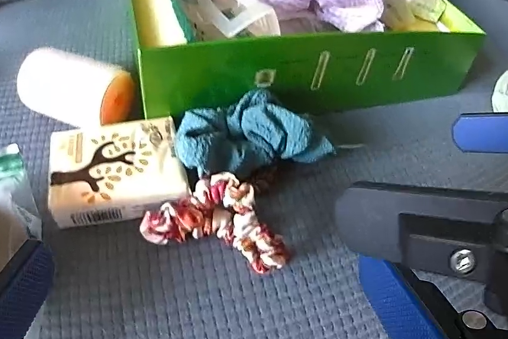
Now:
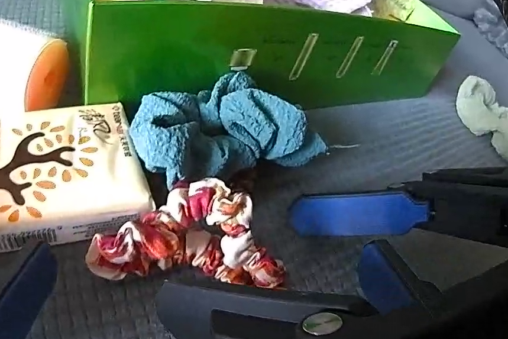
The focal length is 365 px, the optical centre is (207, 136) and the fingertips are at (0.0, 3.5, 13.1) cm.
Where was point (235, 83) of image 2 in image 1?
[256, 99]
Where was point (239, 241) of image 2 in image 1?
[245, 218]
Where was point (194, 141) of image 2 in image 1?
[220, 146]
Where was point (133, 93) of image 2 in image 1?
[180, 109]
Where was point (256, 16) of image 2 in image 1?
[272, 45]
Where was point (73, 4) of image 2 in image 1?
[133, 41]
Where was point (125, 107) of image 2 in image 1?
[174, 120]
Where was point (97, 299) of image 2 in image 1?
[148, 256]
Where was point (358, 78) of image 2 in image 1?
[379, 83]
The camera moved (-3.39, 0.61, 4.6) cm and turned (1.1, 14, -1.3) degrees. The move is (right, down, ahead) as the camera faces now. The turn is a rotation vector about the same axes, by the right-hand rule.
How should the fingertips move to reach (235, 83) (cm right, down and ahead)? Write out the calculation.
In image 1: (256, 99)
Lens distortion: small
Without the rotation = (256, 99) rotated by (-1.1, -14, 1.3) degrees = (167, 106)
Shift in x = 167 − 235 = -68 px
Pixels from centre = 167 − 207 = -40 px
Depth = (focal length × move right − pixels from centre × move ahead) ÷ shift = (365 × (-3.39) − (-40) × 4.6) ÷ (-68) = (-1237.35 − (-184)) ÷ (-68) = -1053.35 ÷ (-68) = 15.5 cm
Right of the camera = (x − centre x) × depth ÷ focal length = (235 − 207) × 15.5 ÷ 365 = 1.2 cm
Down from the camera = (y − centre y) × depth ÷ focal length = (83 − 136) × 15.5 ÷ 365 = -2.3 cm
Offset = (right, down, depth) − fingertips = (1.2, -2.3, 15.5) − (0.0, 3.5, 13.1) = (1.2, -5.8, 2.4) cm
Would the fingertips close on that exact spot? no
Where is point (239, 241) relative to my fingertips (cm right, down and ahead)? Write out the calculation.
In image 1: (245, 218)
Lens distortion: small
Without the rotation = (245, 218) rotated by (-1.1, -14, 1.3) degrees = (153, 226)
Shift in x = 153 − 239 = -86 px
Pixels from centre = 153 − 207 = -54 px
Depth = (focal length × move right − pixels from centre × move ahead) ÷ shift = (365 × (-3.39) − (-54) × 4.6) ÷ (-86) = (-1237.35 − (-248.4)) ÷ (-86) = -988.95 ÷ (-86) = 11.5 cm
Right of the camera = (x − centre x) × depth ÷ focal length = (239 − 207) × 11.5 ÷ 365 = 1.0 cm
Down from the camera = (y − centre y) × depth ÷ focal length = (241 − 136) × 11.5 ÷ 365 = 3.3 cm
Offset = (right, down, depth) − fingertips = (1.0, 3.3, 11.5) − (0.0, 3.5, 13.1) = (1.0, -0.2, -1.6) cm
Would the fingertips close on that exact spot? yes
